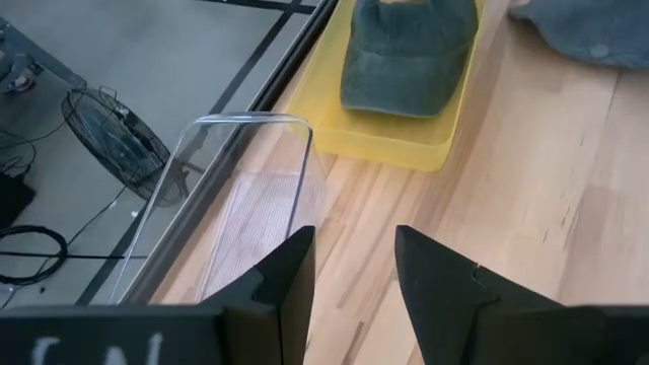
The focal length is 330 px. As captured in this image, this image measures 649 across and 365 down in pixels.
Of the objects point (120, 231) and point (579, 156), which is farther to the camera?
point (120, 231)

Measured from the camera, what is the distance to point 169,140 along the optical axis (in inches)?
70.93

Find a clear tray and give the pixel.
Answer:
[238, 198]

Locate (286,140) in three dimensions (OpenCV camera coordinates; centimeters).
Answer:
(-5.5, -6.2, 44.7)

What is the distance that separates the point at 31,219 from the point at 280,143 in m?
2.071

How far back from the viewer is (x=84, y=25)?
8.780ft

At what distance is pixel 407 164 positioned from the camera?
1.217 ft

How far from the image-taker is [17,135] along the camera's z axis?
7.125 feet

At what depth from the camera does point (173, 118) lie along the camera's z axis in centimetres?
187.4

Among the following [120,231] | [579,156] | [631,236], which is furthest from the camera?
[120,231]

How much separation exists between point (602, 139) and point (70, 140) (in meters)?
2.516

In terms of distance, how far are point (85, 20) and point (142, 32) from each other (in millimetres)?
759

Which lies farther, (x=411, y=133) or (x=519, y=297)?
(x=411, y=133)

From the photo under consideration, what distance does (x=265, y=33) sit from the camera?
2.004m

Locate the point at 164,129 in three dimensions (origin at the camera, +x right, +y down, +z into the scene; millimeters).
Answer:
(-922, -321, 1854)

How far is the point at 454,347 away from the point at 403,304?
0.884 feet

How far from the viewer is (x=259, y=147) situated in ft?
1.489

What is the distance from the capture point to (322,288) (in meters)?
0.347
